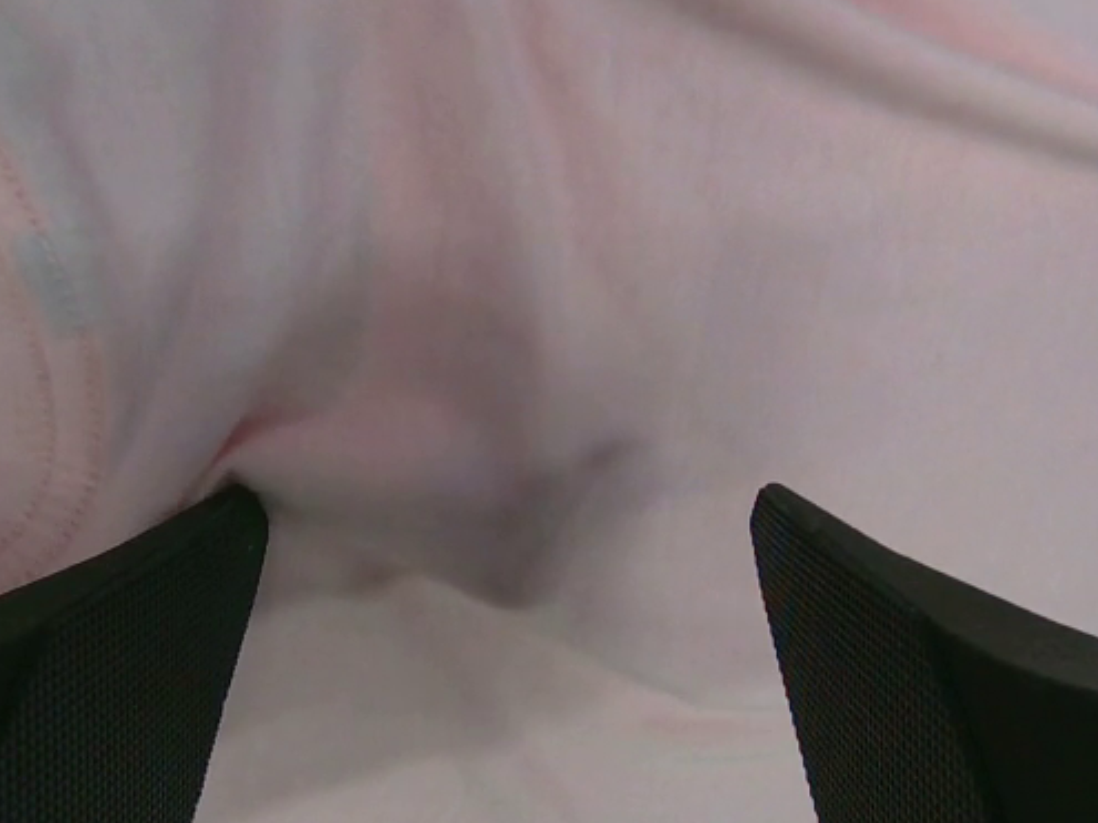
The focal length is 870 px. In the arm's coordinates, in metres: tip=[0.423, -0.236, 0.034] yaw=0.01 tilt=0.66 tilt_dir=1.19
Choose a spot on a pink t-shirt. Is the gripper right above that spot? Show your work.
Pink t-shirt: at (511, 209)
Spot straight below the gripper: (482, 477)
Error right in the image ~ 0.006 m
Error up in the image ~ 0.049 m
Image right, in the arm's axes = (cos(yaw), sin(yaw)) = (cos(0.01), sin(0.01)) = (1.000, 0.010)
Image up, in the arm's axes = (-sin(yaw), cos(yaw)) = (-0.010, 1.000)
Move = error right * image right + error up * image up = 0.006 * (1.000, 0.010) + 0.049 * (-0.010, 1.000) = (0.006, 0.049) m
Goal = tip + move = (0.423, -0.236) + (0.006, 0.049) = (0.429, -0.187) m
Length of the move = sqrt(0.006**2 + 0.049**2) = 0.049 m
Lined up (within 0.02 m)? 0.049 >= 0.02, so no
